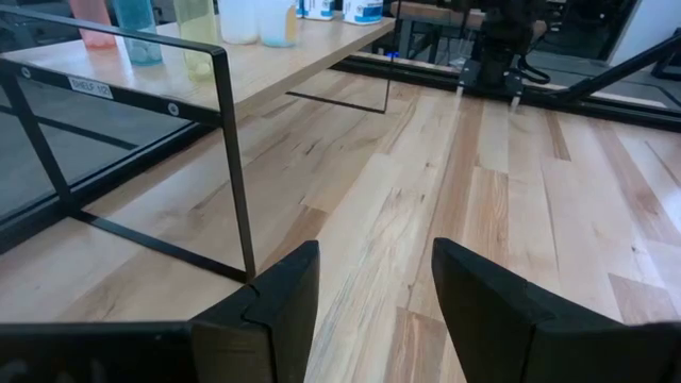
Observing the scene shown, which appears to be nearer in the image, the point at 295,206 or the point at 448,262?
the point at 448,262

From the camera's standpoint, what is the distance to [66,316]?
0.806ft

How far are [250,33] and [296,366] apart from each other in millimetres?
313

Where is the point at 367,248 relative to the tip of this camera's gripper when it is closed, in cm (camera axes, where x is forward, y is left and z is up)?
(21.2, -1.2, -3.1)

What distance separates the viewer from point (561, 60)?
9.531ft

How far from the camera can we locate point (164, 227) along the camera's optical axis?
0.327 m

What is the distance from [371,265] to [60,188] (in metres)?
0.295

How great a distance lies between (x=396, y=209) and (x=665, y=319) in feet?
0.792

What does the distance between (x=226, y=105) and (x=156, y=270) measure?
17.1 centimetres

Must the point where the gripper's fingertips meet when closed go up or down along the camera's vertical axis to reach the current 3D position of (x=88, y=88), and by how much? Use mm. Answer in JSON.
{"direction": "up", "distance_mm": 89}

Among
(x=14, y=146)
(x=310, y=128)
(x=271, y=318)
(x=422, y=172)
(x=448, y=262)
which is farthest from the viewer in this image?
(x=14, y=146)

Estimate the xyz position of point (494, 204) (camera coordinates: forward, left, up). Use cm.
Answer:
(39.2, -17.2, -1.1)

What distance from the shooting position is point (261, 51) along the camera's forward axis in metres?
0.305

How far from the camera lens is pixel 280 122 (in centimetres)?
53.3

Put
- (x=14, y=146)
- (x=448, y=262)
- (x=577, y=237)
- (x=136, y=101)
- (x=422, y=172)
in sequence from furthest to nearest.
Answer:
(x=14, y=146) → (x=422, y=172) → (x=577, y=237) → (x=136, y=101) → (x=448, y=262)

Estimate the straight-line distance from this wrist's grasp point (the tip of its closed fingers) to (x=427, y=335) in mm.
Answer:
173

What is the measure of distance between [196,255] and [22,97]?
7.09 inches

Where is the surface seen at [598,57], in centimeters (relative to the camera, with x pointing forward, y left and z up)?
(282.7, -211.4, 113.8)

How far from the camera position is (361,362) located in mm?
233

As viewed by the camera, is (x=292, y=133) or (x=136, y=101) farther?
(x=292, y=133)

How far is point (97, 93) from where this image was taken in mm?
223

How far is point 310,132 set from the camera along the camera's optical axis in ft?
1.679

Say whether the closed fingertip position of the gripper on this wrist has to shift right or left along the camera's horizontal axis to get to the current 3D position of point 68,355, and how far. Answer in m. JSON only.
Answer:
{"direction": "left", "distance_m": 0.039}

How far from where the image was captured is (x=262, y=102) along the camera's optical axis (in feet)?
0.760

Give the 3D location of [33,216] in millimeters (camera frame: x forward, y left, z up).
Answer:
(304, 277, -19)

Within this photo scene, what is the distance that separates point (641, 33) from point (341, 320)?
3.523 m

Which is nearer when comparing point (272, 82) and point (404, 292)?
point (272, 82)
